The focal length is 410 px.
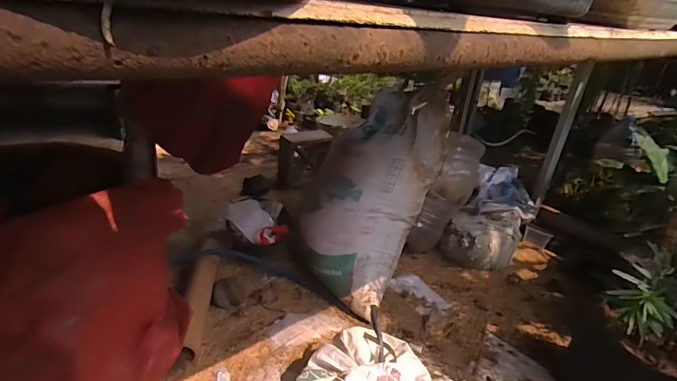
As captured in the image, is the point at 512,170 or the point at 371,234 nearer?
the point at 371,234

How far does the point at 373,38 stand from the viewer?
0.21 meters

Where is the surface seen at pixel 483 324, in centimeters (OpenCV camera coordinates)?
(44.0, 40.6, 125.0)

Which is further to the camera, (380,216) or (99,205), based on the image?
(380,216)

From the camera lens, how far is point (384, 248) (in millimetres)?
1258

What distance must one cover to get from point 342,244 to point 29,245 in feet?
2.57

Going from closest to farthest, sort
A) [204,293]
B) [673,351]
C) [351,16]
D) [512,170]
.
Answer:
[351,16] → [673,351] → [204,293] → [512,170]

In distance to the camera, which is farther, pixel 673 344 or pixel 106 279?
pixel 673 344

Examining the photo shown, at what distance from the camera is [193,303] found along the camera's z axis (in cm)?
107.1

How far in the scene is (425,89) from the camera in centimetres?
124.1

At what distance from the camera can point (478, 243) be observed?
1.50 m

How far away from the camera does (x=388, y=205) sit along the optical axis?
4.105 ft

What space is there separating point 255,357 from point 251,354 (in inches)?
0.57

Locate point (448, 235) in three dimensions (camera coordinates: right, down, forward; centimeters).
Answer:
(41.0, 16.8, 153.8)

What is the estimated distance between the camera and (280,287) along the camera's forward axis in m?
1.32

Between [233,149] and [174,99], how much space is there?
25.3 centimetres

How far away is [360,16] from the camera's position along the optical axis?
210 millimetres

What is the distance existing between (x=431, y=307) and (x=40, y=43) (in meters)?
1.29

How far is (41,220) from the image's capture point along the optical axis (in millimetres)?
685

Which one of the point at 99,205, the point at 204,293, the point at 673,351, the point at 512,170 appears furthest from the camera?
the point at 512,170

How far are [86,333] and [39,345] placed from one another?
7.5 centimetres

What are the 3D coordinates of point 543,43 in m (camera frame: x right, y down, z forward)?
(0.166, -0.119, 0.334)

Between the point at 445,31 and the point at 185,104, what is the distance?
0.99 m
